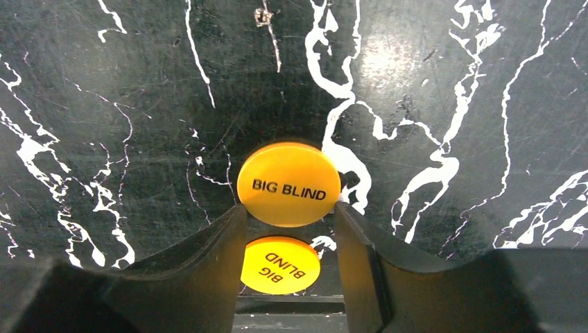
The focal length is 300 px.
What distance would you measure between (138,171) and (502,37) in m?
0.16

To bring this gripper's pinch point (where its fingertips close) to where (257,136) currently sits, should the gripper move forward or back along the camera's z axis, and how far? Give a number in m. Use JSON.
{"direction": "back", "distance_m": 0.021}

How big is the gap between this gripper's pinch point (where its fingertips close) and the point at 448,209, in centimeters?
8.2

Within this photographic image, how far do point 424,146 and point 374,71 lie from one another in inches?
1.68

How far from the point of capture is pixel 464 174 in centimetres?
14.1

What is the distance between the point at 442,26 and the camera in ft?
0.34

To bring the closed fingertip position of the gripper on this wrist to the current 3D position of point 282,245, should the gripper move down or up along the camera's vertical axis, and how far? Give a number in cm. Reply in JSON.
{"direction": "down", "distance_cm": 2.2}

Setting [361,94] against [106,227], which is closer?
[361,94]

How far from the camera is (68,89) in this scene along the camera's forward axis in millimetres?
116

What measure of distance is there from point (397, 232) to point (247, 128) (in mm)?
98

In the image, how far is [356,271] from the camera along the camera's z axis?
9.7 centimetres

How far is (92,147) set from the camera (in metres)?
0.13

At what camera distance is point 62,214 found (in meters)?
0.15

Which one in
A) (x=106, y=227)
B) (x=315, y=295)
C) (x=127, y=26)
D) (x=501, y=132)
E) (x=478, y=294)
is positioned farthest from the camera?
(x=315, y=295)

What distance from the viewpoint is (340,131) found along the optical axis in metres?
0.13

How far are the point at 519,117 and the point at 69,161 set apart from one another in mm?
197

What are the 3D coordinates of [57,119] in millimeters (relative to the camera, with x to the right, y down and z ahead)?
(-98, -21, 123)

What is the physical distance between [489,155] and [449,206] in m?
0.03

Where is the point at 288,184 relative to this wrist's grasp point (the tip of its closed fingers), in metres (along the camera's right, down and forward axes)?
(-0.001, -0.013, -0.017)

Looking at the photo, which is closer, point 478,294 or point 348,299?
point 478,294

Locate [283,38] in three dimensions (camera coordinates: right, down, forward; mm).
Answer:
(-4, -46, 106)

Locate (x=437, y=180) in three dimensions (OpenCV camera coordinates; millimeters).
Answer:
(68, 5, 143)

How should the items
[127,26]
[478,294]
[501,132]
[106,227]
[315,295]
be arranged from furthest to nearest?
1. [315,295]
2. [106,227]
3. [501,132]
4. [127,26]
5. [478,294]

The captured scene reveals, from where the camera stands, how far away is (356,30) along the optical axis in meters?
0.10

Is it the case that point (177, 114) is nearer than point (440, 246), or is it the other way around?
point (177, 114)

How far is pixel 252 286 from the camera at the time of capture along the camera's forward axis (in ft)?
0.60

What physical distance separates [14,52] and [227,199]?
9.8 cm
